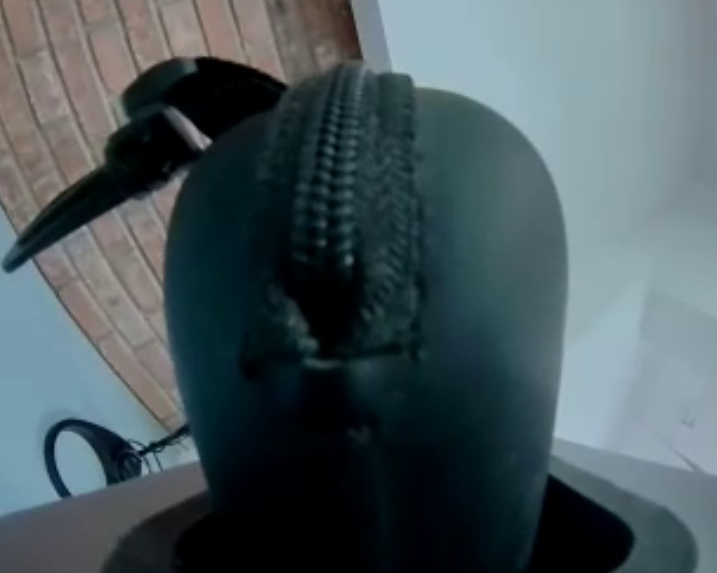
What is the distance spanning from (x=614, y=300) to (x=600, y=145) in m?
0.48

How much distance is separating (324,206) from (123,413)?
2.647 ft

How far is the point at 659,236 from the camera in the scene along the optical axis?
116.7 cm

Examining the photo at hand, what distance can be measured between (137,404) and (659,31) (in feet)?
6.30

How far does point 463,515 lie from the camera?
0.06 meters

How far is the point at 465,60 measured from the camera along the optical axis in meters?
0.58

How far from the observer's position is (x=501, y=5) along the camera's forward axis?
1.825 ft

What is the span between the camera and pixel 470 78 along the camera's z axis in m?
0.60

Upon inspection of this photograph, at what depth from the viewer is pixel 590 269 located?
3.146 ft

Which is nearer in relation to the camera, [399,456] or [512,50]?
[399,456]

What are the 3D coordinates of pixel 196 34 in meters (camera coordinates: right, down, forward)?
(-0.275, -0.403, 0.485)

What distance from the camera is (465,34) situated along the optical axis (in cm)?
55.5

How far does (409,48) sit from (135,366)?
0.79 m

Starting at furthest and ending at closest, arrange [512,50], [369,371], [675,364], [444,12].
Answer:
[675,364] → [512,50] → [444,12] → [369,371]

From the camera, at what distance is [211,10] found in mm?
475

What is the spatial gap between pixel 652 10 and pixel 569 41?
1.932ft

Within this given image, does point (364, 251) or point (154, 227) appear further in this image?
point (154, 227)

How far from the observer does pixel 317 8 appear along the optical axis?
539 millimetres

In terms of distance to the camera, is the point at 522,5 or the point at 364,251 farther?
the point at 522,5

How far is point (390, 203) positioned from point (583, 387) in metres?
1.15

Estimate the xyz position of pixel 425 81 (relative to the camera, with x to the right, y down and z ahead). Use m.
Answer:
(0.113, -0.365, 0.564)

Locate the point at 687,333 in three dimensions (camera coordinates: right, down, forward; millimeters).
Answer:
(1165, 192, 963)

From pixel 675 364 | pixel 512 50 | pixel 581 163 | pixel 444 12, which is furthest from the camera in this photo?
pixel 675 364
